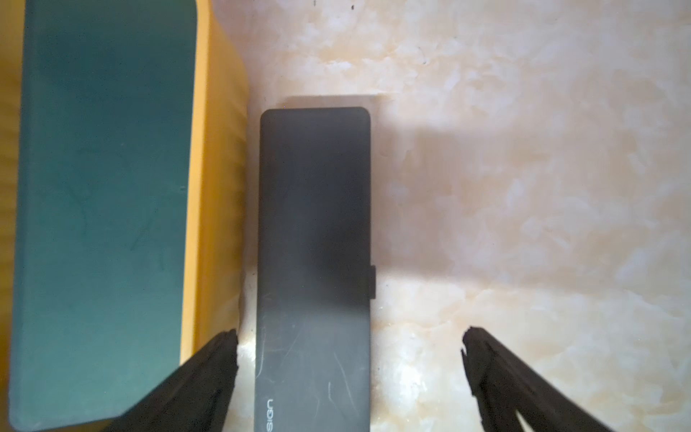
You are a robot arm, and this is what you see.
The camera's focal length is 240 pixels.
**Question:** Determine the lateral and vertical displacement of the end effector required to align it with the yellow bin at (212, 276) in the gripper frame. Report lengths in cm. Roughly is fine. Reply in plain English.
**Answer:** Shift 7 centimeters to the left and 1 centimeter up.

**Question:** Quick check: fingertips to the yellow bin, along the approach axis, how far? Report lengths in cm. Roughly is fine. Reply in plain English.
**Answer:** 3 centimeters more.

